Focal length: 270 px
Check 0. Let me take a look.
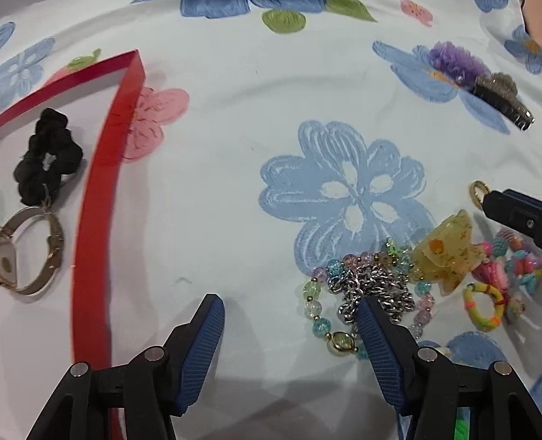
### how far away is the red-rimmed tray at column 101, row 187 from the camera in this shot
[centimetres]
12.5 cm

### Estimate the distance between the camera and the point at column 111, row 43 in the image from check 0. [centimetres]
21.2 cm

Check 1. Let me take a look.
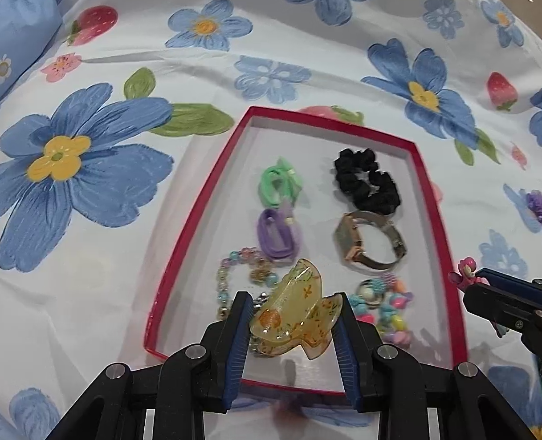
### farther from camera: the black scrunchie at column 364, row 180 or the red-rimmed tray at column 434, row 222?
the black scrunchie

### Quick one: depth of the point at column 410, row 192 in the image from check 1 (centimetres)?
28.1 cm

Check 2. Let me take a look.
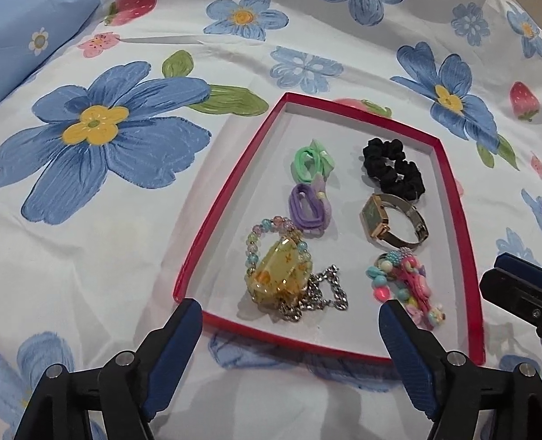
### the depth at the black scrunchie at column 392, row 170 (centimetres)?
24.7 cm

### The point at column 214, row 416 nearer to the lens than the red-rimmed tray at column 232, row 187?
yes

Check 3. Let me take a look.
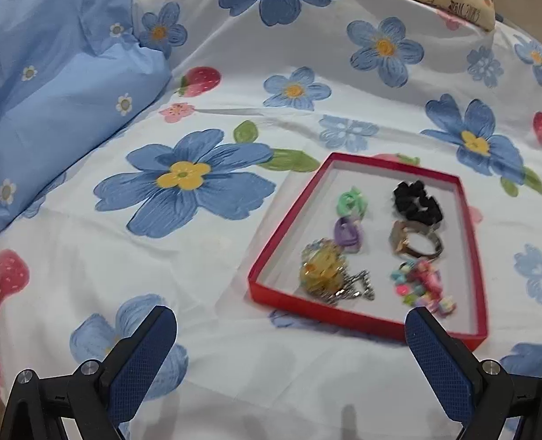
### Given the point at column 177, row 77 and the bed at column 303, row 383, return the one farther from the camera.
the point at column 177, row 77

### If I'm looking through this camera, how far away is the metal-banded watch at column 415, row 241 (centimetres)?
28.6 cm

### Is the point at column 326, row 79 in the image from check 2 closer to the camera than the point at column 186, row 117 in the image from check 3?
yes

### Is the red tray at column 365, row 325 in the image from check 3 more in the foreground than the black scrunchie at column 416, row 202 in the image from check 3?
yes

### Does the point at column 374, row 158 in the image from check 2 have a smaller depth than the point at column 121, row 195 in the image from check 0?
no

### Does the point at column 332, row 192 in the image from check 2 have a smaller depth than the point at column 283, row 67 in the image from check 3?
yes

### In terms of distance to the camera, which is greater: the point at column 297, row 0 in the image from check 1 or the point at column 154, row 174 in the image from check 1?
the point at column 297, row 0 in the image from check 1

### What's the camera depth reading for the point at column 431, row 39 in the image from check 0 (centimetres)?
29.6 cm

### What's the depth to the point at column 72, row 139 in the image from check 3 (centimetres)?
41.5 cm

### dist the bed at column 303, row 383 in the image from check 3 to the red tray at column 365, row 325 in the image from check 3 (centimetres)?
7.5 cm

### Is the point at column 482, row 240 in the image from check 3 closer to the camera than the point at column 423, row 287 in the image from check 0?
no

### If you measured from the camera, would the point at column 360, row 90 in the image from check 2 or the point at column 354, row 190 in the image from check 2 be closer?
the point at column 354, row 190 in the image from check 2

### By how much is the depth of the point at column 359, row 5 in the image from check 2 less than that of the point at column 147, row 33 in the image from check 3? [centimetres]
20.3 cm

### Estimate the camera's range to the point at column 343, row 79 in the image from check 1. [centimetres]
37.9 cm

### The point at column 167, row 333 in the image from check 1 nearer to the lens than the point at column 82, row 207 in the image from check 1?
yes

